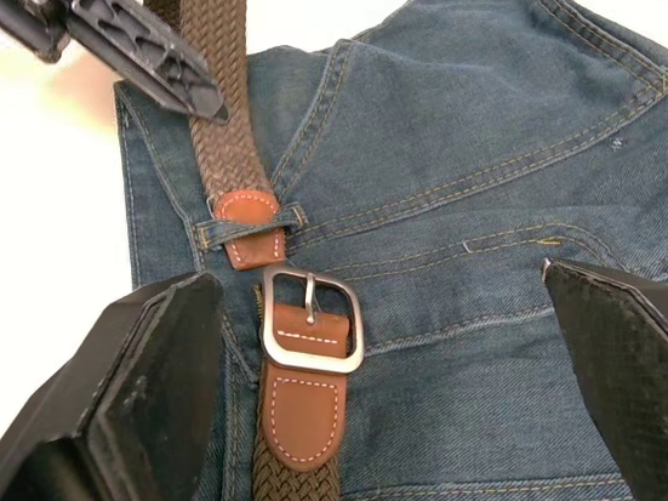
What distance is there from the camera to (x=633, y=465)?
7.2 centimetres

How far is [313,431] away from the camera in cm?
16.4

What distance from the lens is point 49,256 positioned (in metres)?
0.230

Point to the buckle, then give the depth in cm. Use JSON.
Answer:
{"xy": [310, 320], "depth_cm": 18.1}

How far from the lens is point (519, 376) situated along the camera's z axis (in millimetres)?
188

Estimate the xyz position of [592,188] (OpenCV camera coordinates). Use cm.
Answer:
(12.3, -3.0, 22.4)

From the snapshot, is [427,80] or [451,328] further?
[427,80]

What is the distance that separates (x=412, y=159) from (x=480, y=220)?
0.164 feet

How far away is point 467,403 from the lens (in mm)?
181

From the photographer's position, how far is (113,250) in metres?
0.232

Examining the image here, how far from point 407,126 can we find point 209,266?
130 millimetres

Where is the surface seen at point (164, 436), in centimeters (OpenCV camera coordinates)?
(-2.4, 2.6, 6.7)

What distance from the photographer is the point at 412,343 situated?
7.60 inches

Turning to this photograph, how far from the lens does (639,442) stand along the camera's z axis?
0.231ft

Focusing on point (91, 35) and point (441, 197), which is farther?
point (441, 197)

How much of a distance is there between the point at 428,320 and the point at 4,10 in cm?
20.1

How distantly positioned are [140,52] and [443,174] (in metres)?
0.147

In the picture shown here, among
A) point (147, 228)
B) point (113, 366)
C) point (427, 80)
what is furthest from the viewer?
point (427, 80)
